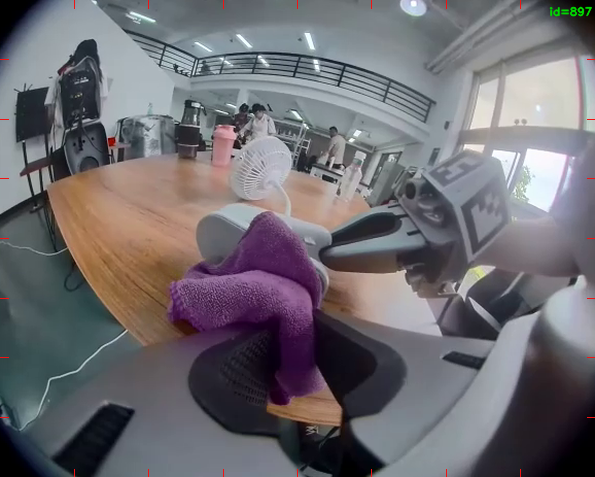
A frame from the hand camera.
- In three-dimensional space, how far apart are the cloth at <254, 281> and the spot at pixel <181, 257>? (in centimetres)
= 12.8
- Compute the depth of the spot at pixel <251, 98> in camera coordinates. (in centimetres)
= 332.7
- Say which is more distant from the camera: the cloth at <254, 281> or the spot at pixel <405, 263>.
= spot at pixel <405, 263>
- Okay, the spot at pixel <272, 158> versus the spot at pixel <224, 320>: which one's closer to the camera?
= spot at pixel <224, 320>
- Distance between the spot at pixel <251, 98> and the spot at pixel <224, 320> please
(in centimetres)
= 525.4
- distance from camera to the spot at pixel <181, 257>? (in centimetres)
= 15.6
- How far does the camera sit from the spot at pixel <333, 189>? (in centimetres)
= 75.3
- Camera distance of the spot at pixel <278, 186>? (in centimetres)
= 30.5
